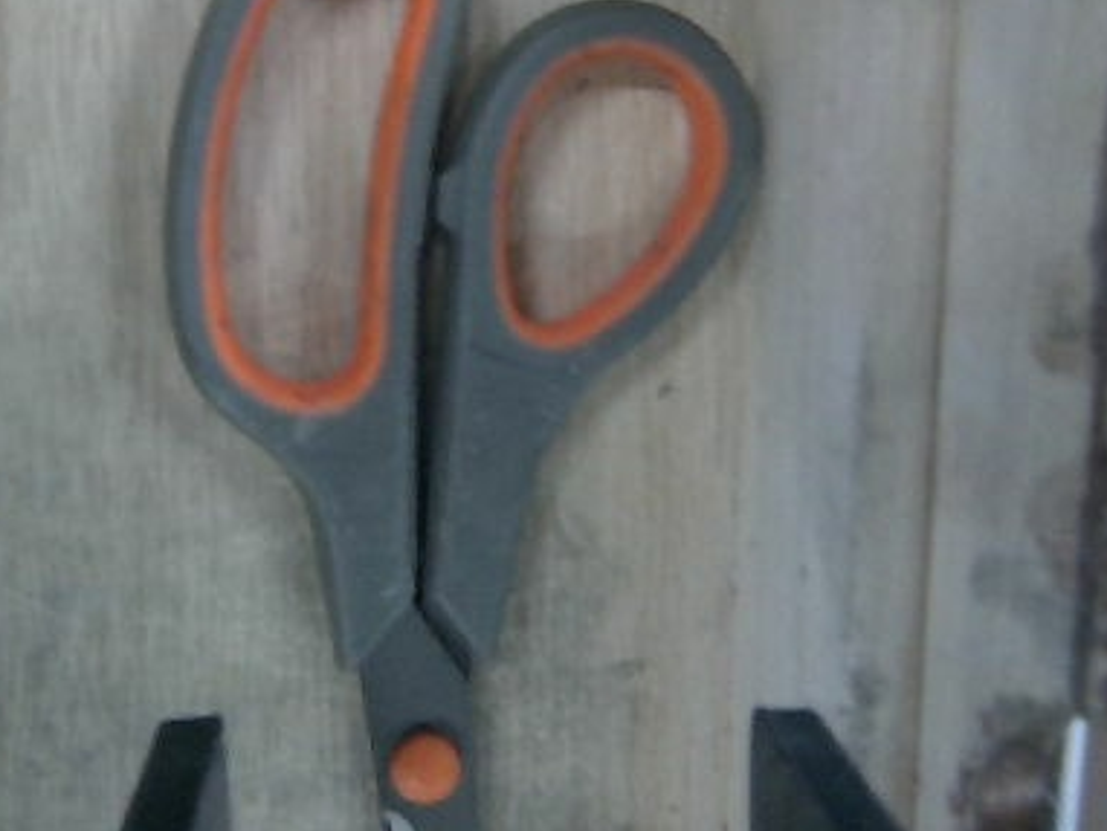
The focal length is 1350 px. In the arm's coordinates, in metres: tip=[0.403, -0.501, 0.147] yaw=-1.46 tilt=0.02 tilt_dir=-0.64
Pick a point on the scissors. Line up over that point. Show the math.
Scissors: at (410, 467)
Where the gripper would land: (469, 680)
Error right in the image ≈ -0.008 m
Error up in the image ≈ 0.032 m
Image right, in the arm's axes = (cos(yaw), sin(yaw)) = (cos(-1.46), sin(-1.46)) = (0.111, -0.994)
Image up, in the arm's axes = (-sin(yaw), cos(yaw)) = (0.994, 0.111)
Move = error right × image right + error up × image up = -0.008 × (0.111, -0.994) + 0.032 × (0.994, 0.111) = (0.031, 0.012) m
Goal = tip + move = (0.403, -0.501) + (0.031, 0.012) = (0.434, -0.489) m
Distance to move = √(0.031² + 0.012²) = 0.033 m
Lined up to begin with (within 0.02 m)? 0.033 ≥ 0.02, so no
